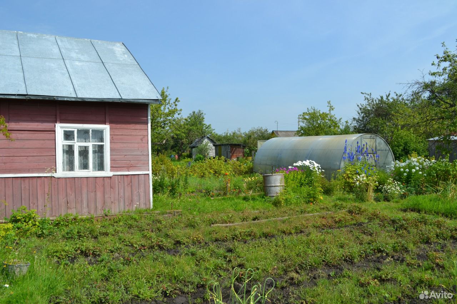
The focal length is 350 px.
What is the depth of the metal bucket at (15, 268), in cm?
462.9
